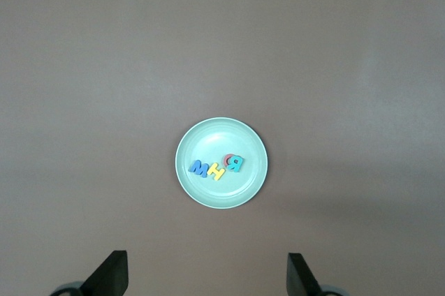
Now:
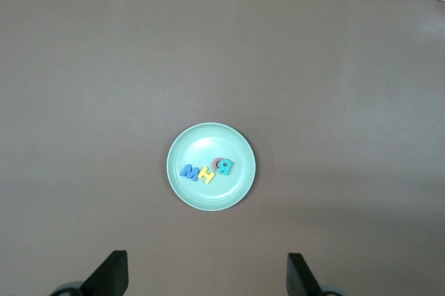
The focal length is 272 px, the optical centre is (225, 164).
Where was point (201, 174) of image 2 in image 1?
[211, 171]
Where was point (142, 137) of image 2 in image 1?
[151, 131]
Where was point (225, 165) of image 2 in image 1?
[236, 161]
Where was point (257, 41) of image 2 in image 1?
[273, 32]
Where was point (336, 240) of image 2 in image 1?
[348, 242]
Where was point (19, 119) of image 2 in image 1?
[24, 109]
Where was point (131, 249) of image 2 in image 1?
[136, 246]
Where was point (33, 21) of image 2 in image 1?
[38, 6]
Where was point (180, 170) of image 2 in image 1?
[189, 166]
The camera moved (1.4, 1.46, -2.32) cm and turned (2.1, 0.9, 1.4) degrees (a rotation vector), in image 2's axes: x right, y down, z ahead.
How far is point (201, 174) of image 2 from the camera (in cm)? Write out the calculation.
Match in image 1: (211, 171)
Lens distortion: small
With the camera's turn undone = (211, 171) rotated by (-2.1, -0.9, -1.4) degrees = (207, 181)
Shift in y = 181 - 174 = 7 px, too small to triangulate
Estimated depth: about 62.8 cm
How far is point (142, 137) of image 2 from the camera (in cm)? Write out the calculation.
Match in image 1: (151, 131)
Lens distortion: small
With the camera's turn undone = (151, 131) rotated by (-2.1, -0.9, -1.4) degrees = (146, 143)
Shift in y = 143 - 137 = 6 px, too small to triangulate
Estimated depth: about 63.3 cm
